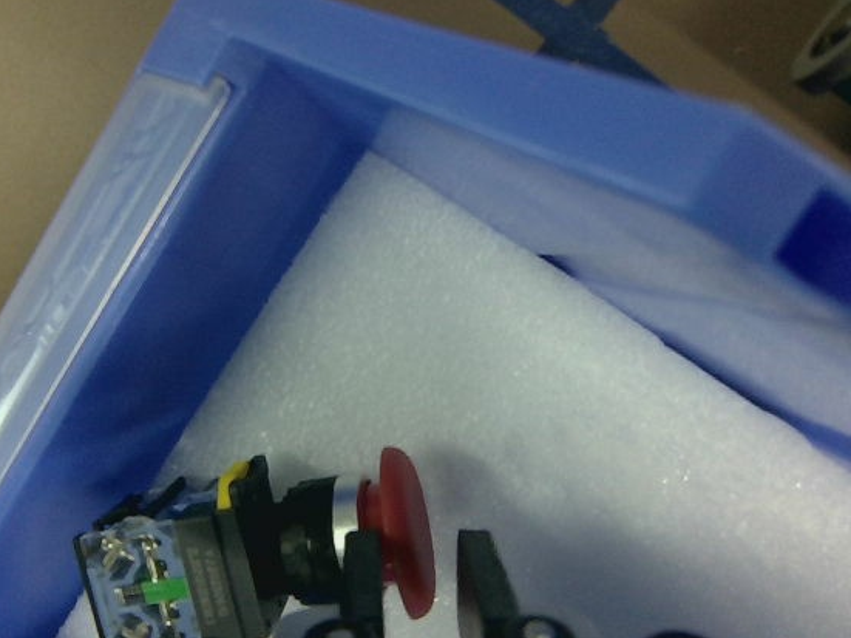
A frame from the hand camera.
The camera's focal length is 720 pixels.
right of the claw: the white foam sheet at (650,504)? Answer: Yes.
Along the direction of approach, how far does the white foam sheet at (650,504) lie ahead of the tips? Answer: 2.5 cm.
